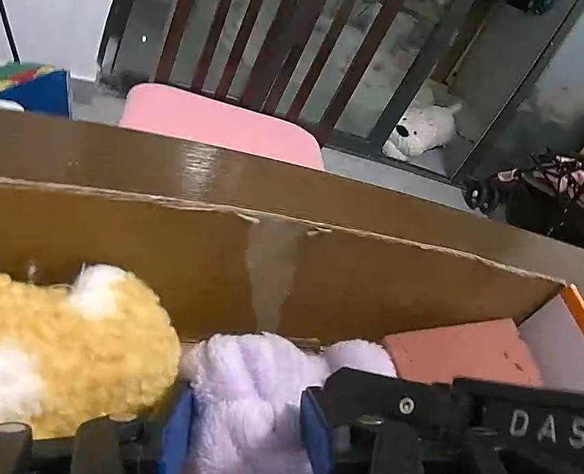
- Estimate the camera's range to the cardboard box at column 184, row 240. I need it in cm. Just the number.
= 17.0
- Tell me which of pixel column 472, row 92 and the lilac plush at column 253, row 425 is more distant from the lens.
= pixel column 472, row 92
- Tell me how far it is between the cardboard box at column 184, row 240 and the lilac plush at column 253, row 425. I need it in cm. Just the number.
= 6.6
